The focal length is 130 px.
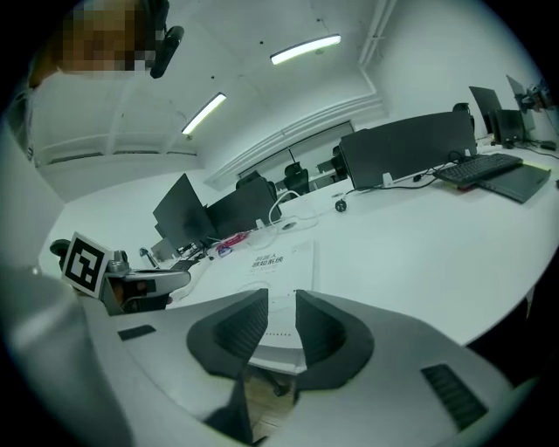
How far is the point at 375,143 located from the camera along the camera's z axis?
419 mm

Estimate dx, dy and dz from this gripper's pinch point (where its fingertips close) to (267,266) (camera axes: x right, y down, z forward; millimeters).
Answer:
(-28, 53, 217)

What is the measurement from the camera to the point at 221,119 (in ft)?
8.98

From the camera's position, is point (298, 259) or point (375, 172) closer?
point (298, 259)

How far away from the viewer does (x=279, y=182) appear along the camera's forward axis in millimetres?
3470

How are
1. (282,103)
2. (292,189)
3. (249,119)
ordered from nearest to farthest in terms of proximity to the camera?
(292,189) < (282,103) < (249,119)

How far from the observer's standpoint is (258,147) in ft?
9.76

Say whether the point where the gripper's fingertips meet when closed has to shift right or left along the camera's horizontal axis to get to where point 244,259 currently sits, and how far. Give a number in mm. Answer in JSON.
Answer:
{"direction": "left", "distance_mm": 120}

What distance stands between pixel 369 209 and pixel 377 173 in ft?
0.76

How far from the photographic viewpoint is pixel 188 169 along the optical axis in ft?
10.46

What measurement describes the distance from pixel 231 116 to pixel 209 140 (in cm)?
103.0

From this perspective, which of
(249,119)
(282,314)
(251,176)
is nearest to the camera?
(282,314)

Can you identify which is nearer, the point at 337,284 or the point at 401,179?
the point at 337,284

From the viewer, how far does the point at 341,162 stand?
2.35 meters

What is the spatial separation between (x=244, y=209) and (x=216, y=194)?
3714 millimetres

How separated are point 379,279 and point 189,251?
52.21 inches

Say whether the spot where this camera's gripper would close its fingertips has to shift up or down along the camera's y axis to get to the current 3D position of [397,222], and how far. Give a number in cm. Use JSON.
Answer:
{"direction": "up", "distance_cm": 5.9}

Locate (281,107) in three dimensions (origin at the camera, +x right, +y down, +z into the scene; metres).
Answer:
(-0.002, -2.752, 2.517)

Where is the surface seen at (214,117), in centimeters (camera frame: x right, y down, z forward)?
(-169.5, -270.4, 257.9)

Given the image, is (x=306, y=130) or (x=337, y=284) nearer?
(x=337, y=284)

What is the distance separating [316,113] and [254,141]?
1.64m

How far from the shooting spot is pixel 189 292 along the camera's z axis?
363mm

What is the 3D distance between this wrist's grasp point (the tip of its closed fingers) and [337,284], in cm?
13.6

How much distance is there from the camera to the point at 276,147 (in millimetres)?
3172

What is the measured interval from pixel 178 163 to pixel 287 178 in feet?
10.63

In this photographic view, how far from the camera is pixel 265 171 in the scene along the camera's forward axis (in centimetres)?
375.1

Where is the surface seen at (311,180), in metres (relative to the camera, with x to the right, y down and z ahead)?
(0.671, -1.007, 2.876)
